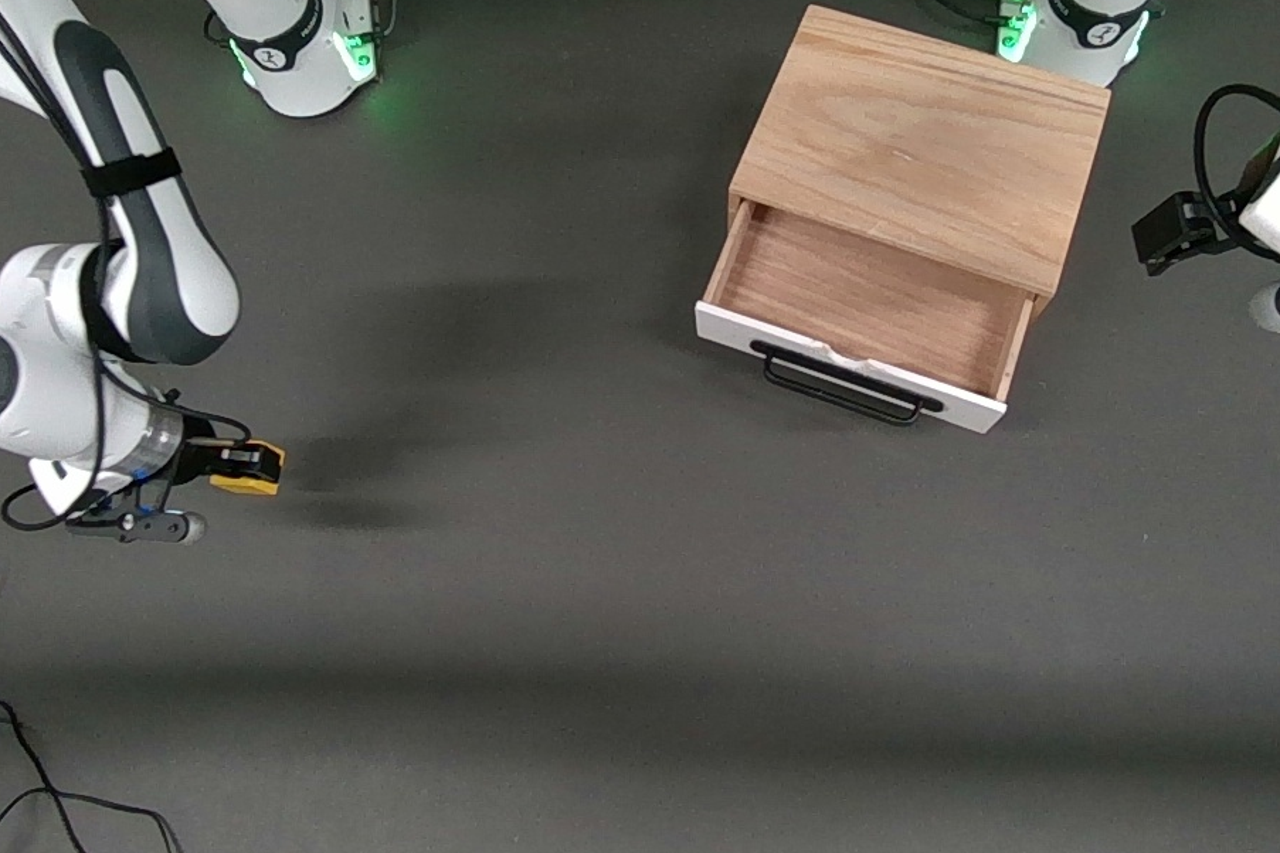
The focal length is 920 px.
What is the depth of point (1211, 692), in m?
0.962
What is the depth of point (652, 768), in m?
0.965
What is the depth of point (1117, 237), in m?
1.152
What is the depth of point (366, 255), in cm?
119.0
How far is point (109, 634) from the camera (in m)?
1.029
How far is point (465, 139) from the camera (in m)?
1.243
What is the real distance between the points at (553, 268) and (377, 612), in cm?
46.1
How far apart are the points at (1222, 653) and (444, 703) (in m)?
0.827
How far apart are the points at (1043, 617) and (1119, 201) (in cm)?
53.6
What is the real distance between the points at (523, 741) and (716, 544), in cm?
29.4
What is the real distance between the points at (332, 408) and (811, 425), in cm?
57.6
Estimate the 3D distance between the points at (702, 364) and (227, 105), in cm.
76.2
